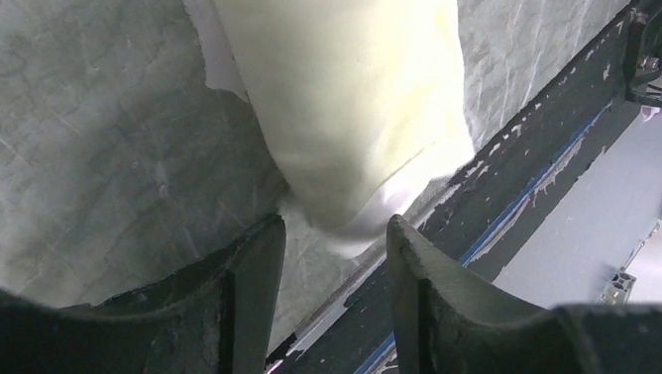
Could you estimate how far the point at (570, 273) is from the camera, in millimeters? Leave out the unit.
442
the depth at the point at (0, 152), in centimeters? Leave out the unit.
9.4
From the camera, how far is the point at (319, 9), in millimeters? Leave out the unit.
104
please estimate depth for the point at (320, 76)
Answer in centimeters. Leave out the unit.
11.3
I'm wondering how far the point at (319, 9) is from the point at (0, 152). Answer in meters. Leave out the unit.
0.078
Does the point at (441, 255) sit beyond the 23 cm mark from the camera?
no
